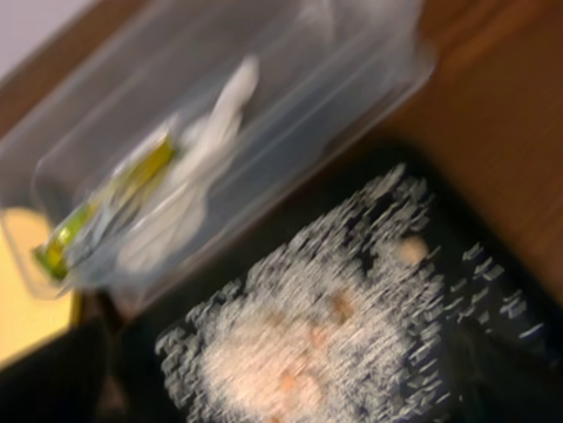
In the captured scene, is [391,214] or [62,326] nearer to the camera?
[391,214]

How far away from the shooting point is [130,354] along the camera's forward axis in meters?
0.308

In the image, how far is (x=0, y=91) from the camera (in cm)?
44.4

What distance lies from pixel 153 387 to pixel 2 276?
199mm

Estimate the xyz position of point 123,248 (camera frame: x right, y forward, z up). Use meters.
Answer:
(-0.101, 0.242, -0.024)

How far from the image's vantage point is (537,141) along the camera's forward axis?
26.7cm

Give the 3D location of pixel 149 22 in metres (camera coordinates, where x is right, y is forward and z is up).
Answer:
(-0.094, 0.269, 0.135)

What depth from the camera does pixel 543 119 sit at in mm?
270

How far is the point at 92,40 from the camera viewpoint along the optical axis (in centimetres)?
42.1

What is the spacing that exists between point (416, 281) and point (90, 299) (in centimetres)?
27.5

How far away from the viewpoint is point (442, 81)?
296 mm

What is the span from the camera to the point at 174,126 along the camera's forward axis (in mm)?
336

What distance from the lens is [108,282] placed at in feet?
0.883

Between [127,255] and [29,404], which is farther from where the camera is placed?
[127,255]

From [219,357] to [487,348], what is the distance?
0.814 feet

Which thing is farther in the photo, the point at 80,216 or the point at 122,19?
the point at 122,19

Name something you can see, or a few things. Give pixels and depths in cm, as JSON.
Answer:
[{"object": "loose white rice grains", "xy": [313, 341], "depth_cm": 27.7}, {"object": "shallow glossy black rectangular tray", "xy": [514, 293], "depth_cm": 25.0}]

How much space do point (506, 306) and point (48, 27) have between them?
1.745ft
